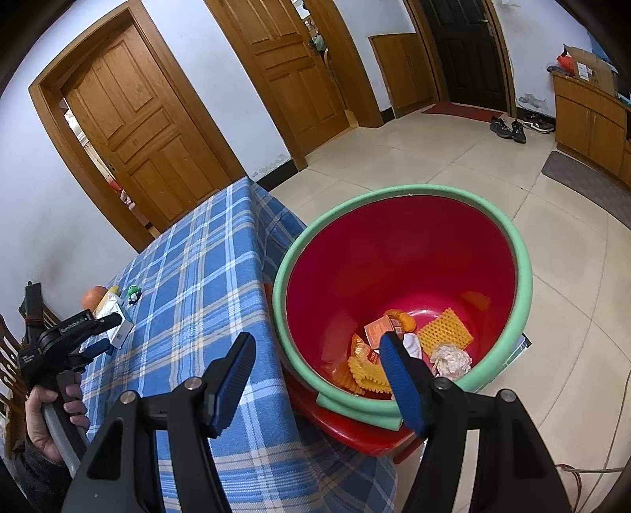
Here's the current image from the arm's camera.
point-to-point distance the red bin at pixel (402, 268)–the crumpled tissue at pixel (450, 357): 16 cm
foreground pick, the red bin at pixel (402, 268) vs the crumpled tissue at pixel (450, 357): the crumpled tissue
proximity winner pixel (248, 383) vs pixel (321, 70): pixel (248, 383)
